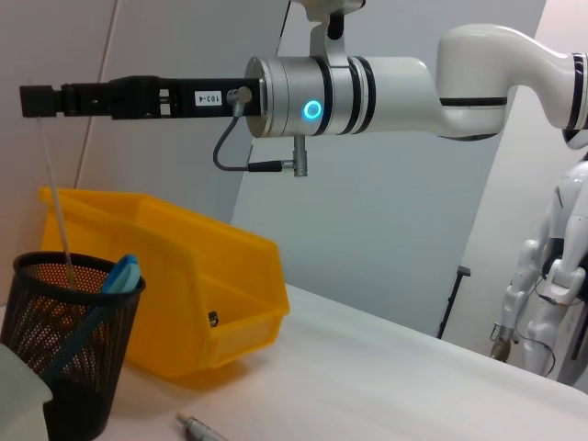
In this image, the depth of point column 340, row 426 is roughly 19.0 inches.
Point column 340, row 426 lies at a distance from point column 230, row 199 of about 20.6 inches.
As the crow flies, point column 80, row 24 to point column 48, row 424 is 14.1 inches.
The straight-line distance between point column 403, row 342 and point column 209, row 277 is 12.6 inches.
